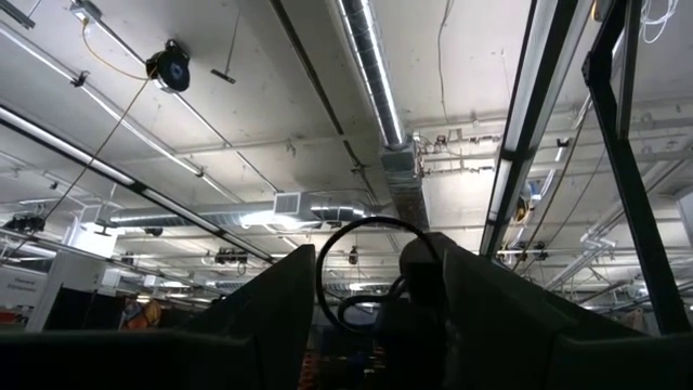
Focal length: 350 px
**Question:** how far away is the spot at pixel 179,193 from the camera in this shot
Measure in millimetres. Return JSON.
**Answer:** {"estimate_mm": 3291}

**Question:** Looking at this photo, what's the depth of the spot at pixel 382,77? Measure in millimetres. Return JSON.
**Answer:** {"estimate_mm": 1602}

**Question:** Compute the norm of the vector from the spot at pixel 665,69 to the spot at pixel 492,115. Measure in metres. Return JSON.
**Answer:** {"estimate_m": 0.840}

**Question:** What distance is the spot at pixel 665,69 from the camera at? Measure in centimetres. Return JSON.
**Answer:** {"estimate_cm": 177.6}

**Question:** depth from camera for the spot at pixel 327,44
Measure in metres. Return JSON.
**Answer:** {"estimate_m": 1.792}

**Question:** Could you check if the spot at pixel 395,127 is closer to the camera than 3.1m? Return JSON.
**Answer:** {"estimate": true}

